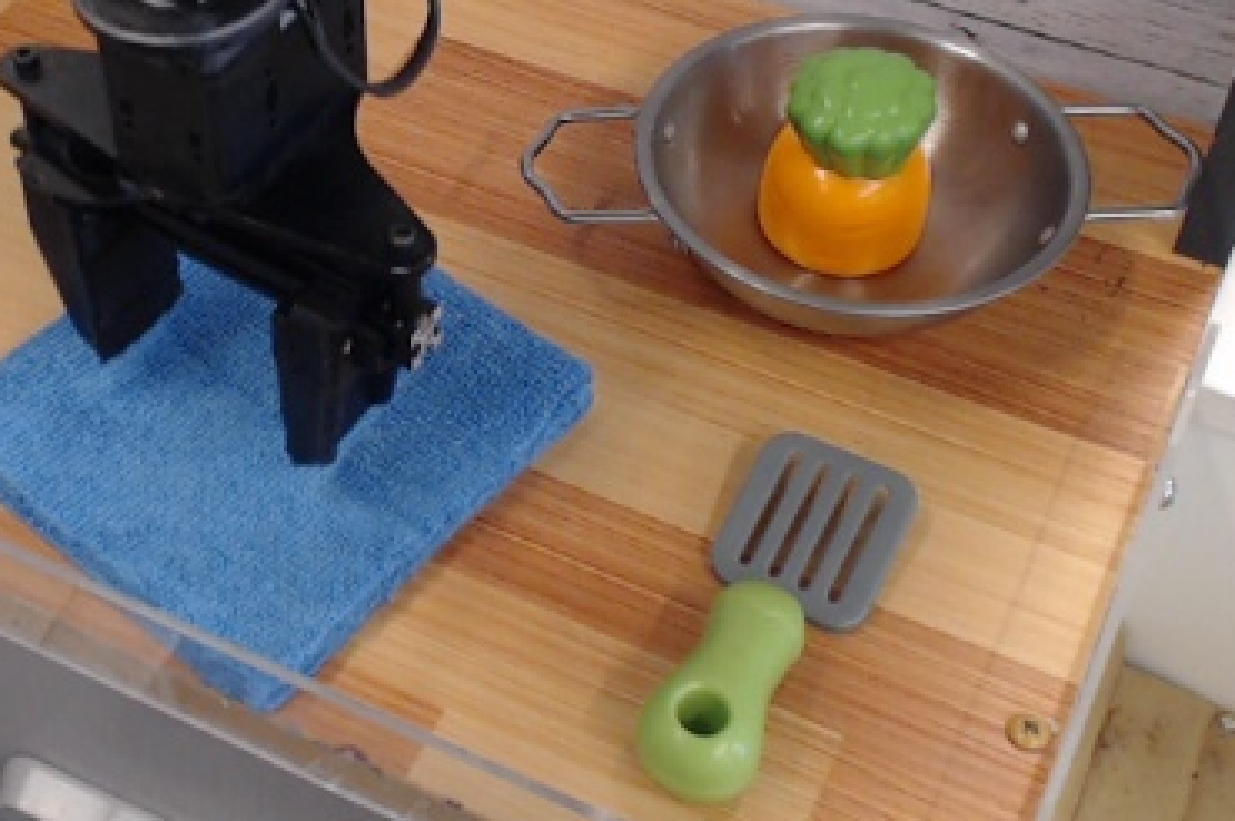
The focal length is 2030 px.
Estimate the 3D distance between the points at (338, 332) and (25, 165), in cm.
7.8
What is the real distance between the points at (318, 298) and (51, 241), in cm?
6.9
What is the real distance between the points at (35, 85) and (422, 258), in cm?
9.1
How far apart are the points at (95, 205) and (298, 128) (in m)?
0.052
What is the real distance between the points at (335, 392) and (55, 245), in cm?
7.1
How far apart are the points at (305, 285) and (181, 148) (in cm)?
3.7
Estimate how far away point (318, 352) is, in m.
0.379
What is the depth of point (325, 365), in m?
0.380
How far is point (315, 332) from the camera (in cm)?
37.5
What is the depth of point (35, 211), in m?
0.412
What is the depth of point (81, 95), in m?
0.398
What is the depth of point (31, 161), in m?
0.407
